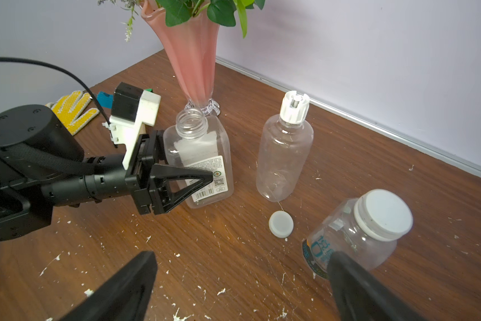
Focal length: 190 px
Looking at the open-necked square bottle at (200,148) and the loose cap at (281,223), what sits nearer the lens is the open-necked square bottle.
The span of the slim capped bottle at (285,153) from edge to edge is 7 centimetres.
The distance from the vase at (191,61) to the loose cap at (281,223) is 32 centimetres.
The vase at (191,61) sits 35 centimetres from the camera.
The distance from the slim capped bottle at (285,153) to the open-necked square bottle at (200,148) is 12 centimetres.
